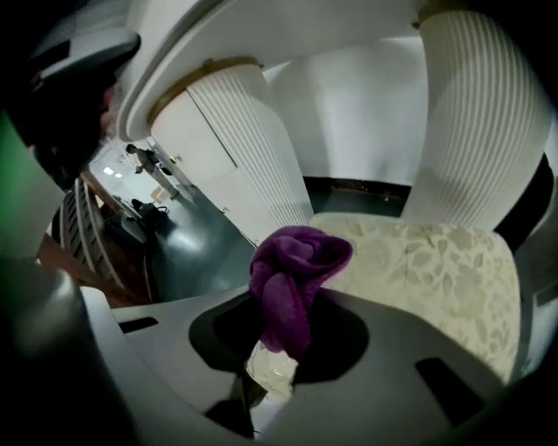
The photo places pixel (318, 140) at a depth of 61.0 cm.
The z-distance from the camera to pixel (330, 159) is 66.9 cm.
In this image, the depth of pixel (300, 118) is roughly 55.7 cm.
Along the camera's viewing axis, pixel (312, 159) is 72.4 cm out.
In this image, the depth of pixel (211, 137) is roughly 25.6 cm.
Pixel (281, 176) lies at roughly 41.4 cm from the camera.
From where the picture was taken, pixel (265, 179) is about 38.4 cm away.
A straight line from pixel (330, 159) to pixel (318, 140) would be 12.4 cm long.
